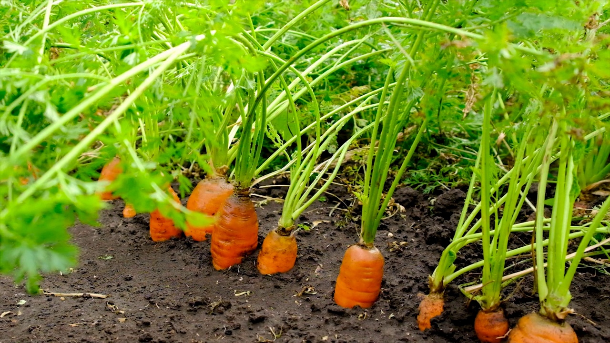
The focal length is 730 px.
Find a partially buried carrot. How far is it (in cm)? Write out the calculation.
Position in the image: (234, 231)
Edge pixels: (224, 268), (245, 192)
Size in the image = √((245 − 224)² + (268 − 192)²) = 79 px
Physical size ≈ 6.5 cm
Distance = focal length × physical size ÷ size in the image = 730 × 6.5 ÷ 79 = 60.1 cm
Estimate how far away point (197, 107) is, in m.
0.473
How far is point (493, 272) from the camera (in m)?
0.493
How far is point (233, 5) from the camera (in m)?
0.500
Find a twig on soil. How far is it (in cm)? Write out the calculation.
Position in the image: (76, 295)
Edge pixels: (43, 293), (109, 296)
Size in the image = √((109 − 43)² + (296 − 293)²) = 66 px
Physical size ≈ 5.2 cm
Distance = focal length × physical size ÷ size in the image = 730 × 5.2 ÷ 66 = 57.5 cm
